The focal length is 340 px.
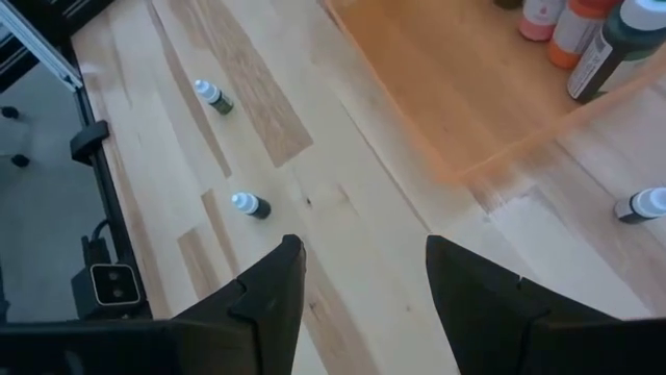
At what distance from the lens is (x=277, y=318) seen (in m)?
0.072

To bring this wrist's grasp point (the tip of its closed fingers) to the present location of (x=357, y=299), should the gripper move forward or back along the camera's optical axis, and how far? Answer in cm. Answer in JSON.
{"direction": "forward", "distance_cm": 16.8}

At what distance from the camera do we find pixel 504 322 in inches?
2.57

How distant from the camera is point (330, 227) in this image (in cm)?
30.2

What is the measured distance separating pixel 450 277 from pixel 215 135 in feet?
1.099

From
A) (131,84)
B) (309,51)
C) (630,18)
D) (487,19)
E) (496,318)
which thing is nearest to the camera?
(496,318)

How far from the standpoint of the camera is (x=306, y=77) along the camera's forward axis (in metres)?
0.355

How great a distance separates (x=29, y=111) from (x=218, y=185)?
2249 millimetres

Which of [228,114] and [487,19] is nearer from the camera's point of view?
[487,19]

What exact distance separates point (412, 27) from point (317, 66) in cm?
10.2

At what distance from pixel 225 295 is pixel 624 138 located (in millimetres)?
309

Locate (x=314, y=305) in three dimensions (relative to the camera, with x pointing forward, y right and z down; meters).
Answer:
(0.287, -0.017, 0.098)

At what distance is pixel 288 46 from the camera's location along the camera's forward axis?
37.4 cm

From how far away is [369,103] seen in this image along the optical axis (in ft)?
1.064

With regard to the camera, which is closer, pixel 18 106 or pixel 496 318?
pixel 496 318

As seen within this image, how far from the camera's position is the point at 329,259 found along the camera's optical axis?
29.4 cm

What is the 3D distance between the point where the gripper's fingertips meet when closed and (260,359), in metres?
0.054

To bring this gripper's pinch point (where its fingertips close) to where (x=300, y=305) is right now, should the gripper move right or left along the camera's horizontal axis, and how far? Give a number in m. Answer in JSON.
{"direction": "left", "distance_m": 0.020}

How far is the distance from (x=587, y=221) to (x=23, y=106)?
262.0cm

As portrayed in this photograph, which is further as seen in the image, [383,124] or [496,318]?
[383,124]

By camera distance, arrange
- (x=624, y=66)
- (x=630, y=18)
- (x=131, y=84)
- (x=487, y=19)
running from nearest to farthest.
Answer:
1. (x=630, y=18)
2. (x=624, y=66)
3. (x=487, y=19)
4. (x=131, y=84)

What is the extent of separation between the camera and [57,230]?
61.66 inches

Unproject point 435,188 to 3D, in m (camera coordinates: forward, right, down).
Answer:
(0.284, 0.085, -0.002)

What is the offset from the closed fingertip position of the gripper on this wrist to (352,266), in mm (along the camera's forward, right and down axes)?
(178, 5, 46)

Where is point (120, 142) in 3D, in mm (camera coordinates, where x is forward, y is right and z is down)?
(413, -264, -59)

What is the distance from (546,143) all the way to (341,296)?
20.6 cm

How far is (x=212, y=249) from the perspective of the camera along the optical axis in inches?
13.10
